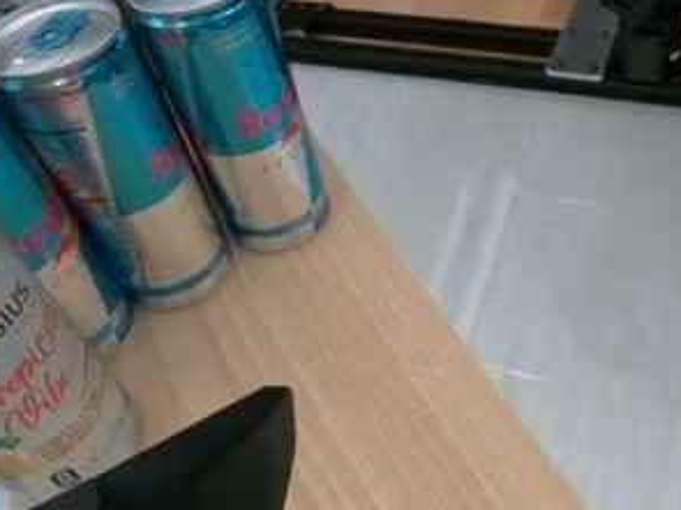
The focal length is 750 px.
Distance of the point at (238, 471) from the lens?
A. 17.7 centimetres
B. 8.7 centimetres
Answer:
B.
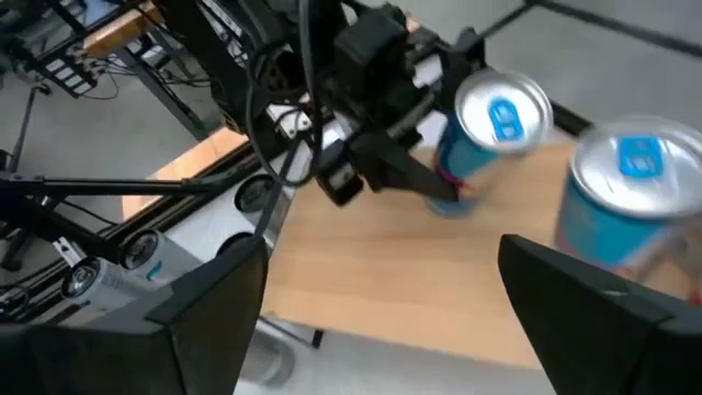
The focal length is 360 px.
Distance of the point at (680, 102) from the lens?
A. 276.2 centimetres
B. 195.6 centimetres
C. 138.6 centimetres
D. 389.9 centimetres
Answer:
C.
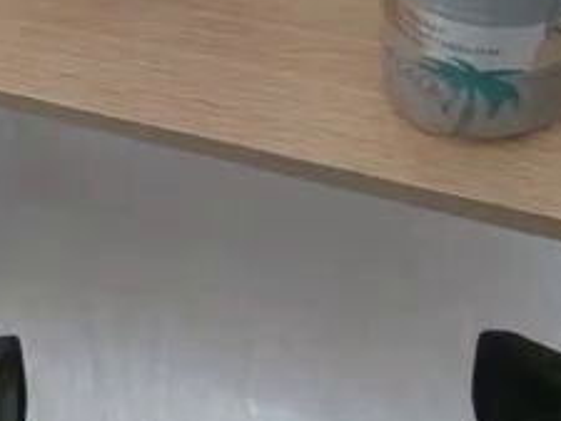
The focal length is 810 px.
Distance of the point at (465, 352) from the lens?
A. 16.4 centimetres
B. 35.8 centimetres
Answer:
B.
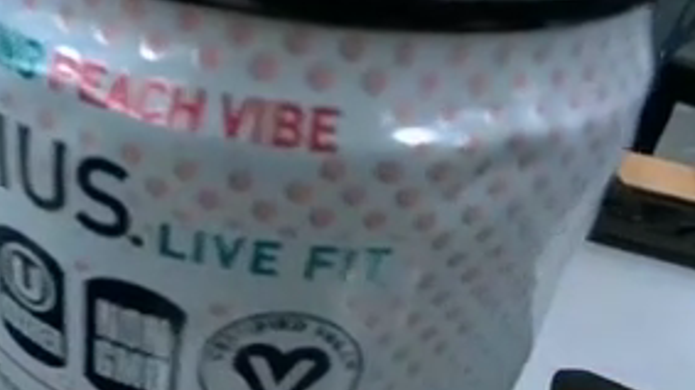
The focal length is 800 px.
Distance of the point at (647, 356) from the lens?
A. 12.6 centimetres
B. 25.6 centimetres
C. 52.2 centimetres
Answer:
C.
